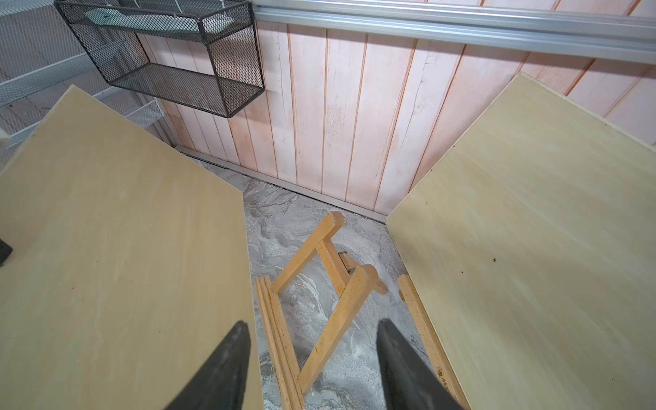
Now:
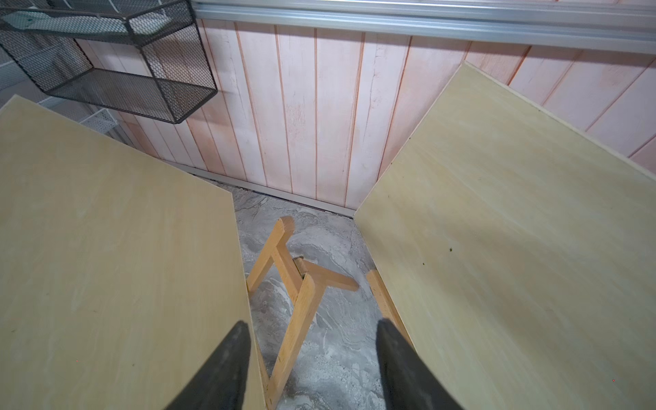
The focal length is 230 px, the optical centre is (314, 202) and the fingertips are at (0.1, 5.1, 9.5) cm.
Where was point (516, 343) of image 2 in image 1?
[566, 361]
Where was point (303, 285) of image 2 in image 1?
[353, 278]
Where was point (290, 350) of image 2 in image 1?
[330, 341]
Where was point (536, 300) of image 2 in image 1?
[593, 318]
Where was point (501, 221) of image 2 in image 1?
[555, 235]
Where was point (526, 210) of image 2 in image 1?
[585, 226]
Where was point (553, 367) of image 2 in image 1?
[609, 390]
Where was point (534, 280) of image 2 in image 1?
[591, 297]
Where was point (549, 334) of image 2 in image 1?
[606, 354]
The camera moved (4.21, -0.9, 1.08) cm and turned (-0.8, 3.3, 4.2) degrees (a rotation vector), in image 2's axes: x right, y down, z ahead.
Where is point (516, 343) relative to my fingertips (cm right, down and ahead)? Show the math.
In image 1: (566, 361)
Lens distortion: small
Corrected for the turn = (566, 361) rotated by (0.8, -3.3, -4.2) degrees = (546, 330)
Shift in x = 546 − 516 = 30 px
Pixels from centre = 546 − 314 = 232 px
Depth = (focal length × move right − pixels from centre × move ahead) / shift = (230 × 4.21 − 232 × 1.08) / 30 = (968.3 − 250.56) / 30 = 717.74 / 30 = 23.9 cm
Right of the camera ≈ 21.1 cm
Down from the camera ≈ 13.7 cm
Offset = (right, down, depth) − fingertips = (21.1, 13.7, 23.9) − (0.1, 5.1, 9.5) = (21.0, 8.6, 14.4) cm
Would the fingertips close on that exact spot? no
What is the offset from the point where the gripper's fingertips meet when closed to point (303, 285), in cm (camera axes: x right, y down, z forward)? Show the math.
In image 1: (353, 278)
Lens distortion: small
Corrected for the turn = (353, 278) rotated by (0.8, -3.3, -4.2) degrees = (345, 271)
Shift in x = 345 − 303 = 42 px
Pixels from centre = 345 − 314 = 31 px
Depth = (focal length × move right − pixels from centre × move ahead) / shift = (230 × 4.21 − 31 × 1.08) / 42 = (968.3 − 33.48) / 42 = 934.82 / 42 = 22.3 cm
Right of the camera ≈ -1.1 cm
Down from the camera ≈ 7.5 cm
Offset = (right, down, depth) − fingertips = (-1.1, 7.5, 22.3) − (0.1, 5.1, 9.5) = (-1.2, 2.4, 12.8) cm
Would the fingertips close on that exact spot? no
